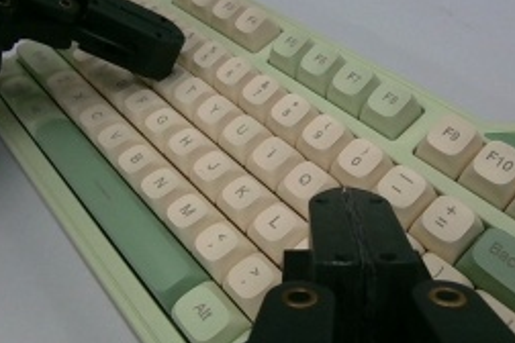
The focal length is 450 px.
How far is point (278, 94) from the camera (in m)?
0.185
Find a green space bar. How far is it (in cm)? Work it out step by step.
Position in the image: (164, 264)
Endpoints: (98, 223), (134, 193)
Size in pixels = √((134 - 98)² + (223 - 193)²) = 47 px
True size ≈ 1.7 cm
Distance from the camera = focal length · true size / size in pixels = 450 · 1.7 / 47 = 16.3 cm
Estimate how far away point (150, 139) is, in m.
0.192
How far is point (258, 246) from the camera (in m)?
0.154
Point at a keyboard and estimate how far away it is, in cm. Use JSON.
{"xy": [178, 166], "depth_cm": 17.9}
